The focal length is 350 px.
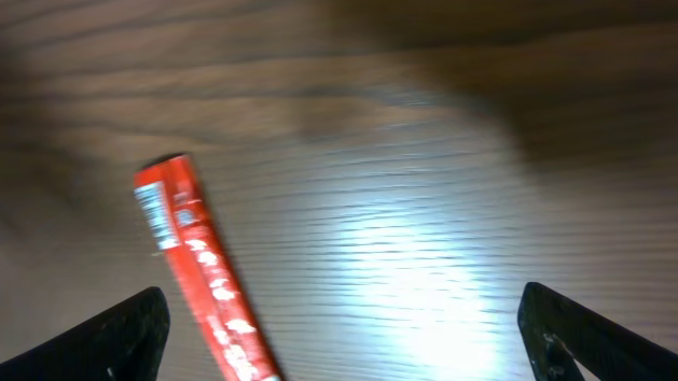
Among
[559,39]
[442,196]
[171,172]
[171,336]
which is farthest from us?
[171,336]

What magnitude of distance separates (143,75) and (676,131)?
20.6 cm

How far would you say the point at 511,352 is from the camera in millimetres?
149

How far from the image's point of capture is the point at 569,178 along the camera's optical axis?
0.122 meters

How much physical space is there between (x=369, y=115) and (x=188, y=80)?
8.3cm

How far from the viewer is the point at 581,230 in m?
0.126

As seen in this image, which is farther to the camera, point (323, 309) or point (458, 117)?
point (323, 309)

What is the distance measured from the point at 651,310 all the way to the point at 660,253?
0.076ft

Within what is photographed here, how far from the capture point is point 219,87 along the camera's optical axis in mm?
151

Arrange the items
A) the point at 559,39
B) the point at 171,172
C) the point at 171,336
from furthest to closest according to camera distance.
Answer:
the point at 171,336 → the point at 171,172 → the point at 559,39

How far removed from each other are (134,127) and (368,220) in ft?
0.403

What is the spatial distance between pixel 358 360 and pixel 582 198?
0.123 m

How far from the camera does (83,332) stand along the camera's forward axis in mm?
70

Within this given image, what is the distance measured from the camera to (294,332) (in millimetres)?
180

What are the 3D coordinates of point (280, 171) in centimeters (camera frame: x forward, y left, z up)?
(15.4, 2.6, 0.8)

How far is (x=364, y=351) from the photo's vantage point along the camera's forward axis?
171mm

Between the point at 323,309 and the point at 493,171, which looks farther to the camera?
the point at 323,309

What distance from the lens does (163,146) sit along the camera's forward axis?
168mm

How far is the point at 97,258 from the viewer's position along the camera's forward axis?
0.207 metres

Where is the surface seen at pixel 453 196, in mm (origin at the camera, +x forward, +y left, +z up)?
(136, -44, -2)

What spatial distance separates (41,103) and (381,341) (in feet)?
0.704

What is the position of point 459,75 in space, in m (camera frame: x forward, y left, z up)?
(0.123, -0.042, 0.040)
